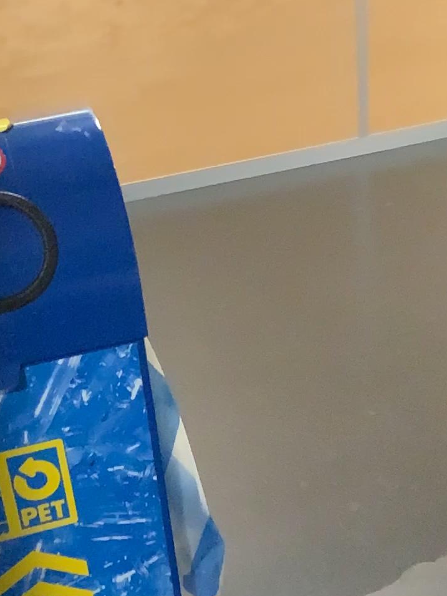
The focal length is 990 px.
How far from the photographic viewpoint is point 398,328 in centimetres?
295

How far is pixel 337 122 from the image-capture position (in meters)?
4.37

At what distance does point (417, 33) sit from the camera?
4.34 m

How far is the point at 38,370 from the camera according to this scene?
1146mm

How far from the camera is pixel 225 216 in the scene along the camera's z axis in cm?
395

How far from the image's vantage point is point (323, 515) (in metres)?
2.19

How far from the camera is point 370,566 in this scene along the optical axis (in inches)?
79.8

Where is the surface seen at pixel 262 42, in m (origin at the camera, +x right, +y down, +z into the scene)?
(0.16, -1.04, 4.15)

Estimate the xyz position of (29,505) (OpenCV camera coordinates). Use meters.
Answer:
(-0.24, 0.26, 1.20)

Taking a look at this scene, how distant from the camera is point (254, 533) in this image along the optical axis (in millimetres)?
2129

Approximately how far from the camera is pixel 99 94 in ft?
13.3

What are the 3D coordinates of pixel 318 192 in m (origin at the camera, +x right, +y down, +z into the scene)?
(0.38, -0.42, 4.09)

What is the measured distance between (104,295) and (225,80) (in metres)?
3.18
